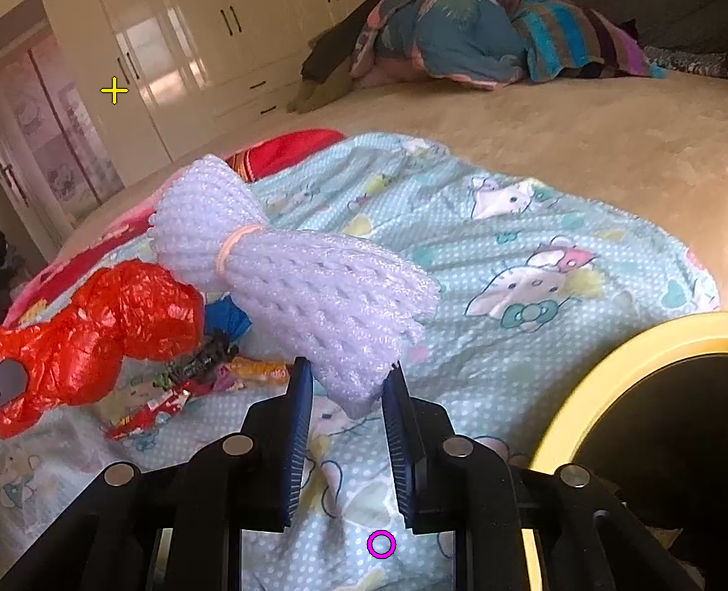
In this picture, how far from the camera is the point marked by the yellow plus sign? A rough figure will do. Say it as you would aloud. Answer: one hundred ninety-eight centimetres
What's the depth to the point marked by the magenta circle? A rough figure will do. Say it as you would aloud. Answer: eighteen centimetres
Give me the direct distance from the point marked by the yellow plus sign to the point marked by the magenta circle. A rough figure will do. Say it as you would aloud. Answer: two hundred ninety centimetres
